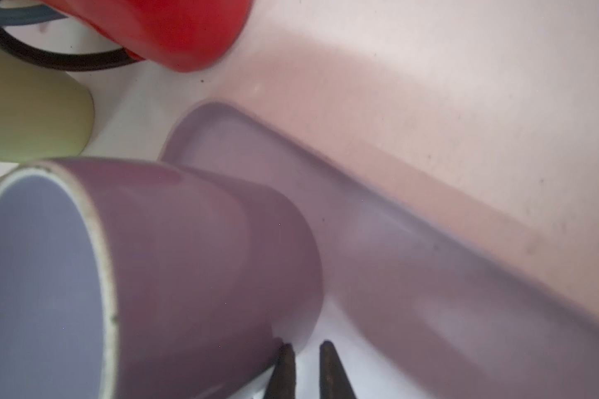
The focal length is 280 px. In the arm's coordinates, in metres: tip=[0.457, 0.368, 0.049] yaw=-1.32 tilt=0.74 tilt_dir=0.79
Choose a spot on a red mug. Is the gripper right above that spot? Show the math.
Red mug: at (167, 3)
Spot straight below the gripper: (326, 334)
Gap right in the image ≈ -0.058 m
Gap up in the image ≈ 0.138 m
Image right, in the arm's axes = (cos(yaw), sin(yaw)) = (cos(-1.32), sin(-1.32)) = (0.248, -0.969)
Image up, in the arm's axes = (-sin(yaw), cos(yaw)) = (0.969, 0.248)
Move = gap right × image right + gap up × image up = -0.058 × (0.248, -0.969) + 0.138 × (0.969, 0.248) = (0.119, 0.090) m
New position = tip + move = (0.457, 0.368) + (0.119, 0.090) = (0.576, 0.458) m
Length of the move = √(0.119² + 0.090²) = 0.149 m
Lined up (within 0.02 m)? 0.149 ≥ 0.02, so no
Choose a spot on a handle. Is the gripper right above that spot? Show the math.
Handle: at (115, 58)
Spot straight below the gripper: (326, 334)
Gap right in the image ≈ -0.123 m
Gap up in the image ≈ 0.141 m
Image right, in the arm's axes = (cos(yaw), sin(yaw)) = (cos(-1.32), sin(-1.32)) = (0.248, -0.969)
Image up, in the arm's axes = (-sin(yaw), cos(yaw)) = (0.969, 0.248)
Move = gap right × image right + gap up × image up = -0.123 × (0.248, -0.969) + 0.141 × (0.969, 0.248) = (0.106, 0.154) m
New position = tip + move = (0.457, 0.368) + (0.106, 0.154) = (0.563, 0.522) m
Length of the move = √(0.106² + 0.154²) = 0.187 m
Lined up (within 0.02 m)? 0.187 ≥ 0.02, so no
